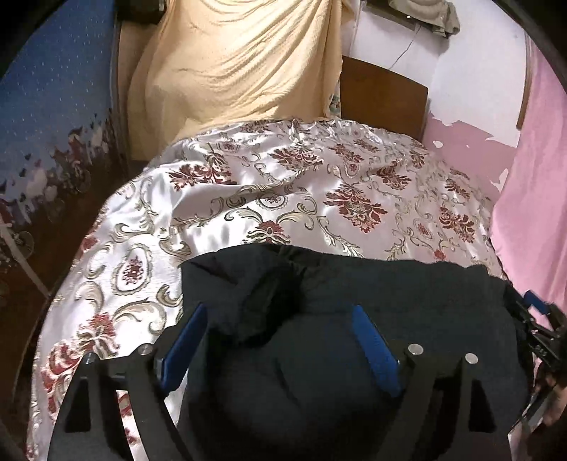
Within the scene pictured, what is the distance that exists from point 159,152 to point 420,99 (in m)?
1.817

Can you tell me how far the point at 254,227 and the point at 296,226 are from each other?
7.3 centimetres

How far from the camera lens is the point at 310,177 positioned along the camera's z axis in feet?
1.674

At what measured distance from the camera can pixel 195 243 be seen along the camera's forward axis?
13.03 inches

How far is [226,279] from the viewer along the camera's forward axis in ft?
0.714

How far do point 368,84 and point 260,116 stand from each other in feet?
3.068

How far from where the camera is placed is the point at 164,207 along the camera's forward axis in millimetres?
347

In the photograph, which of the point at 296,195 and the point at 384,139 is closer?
the point at 296,195

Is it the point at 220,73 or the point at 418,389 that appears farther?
the point at 220,73

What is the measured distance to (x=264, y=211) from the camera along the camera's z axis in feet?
1.307

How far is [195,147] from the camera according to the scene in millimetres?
470

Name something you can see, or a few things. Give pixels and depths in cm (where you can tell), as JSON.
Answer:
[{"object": "bed", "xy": [247, 198], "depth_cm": 41.9}, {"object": "black padded jacket", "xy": [327, 343]}]

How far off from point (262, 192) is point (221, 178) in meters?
0.093

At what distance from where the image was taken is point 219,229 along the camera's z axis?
0.361 meters

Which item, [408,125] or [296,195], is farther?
[408,125]

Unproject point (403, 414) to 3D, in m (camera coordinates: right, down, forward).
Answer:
(0.034, 0.046, 0.040)

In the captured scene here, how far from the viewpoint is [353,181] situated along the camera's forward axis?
57.8cm

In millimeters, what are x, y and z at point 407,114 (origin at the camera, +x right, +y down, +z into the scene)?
(956, -999, 1213)
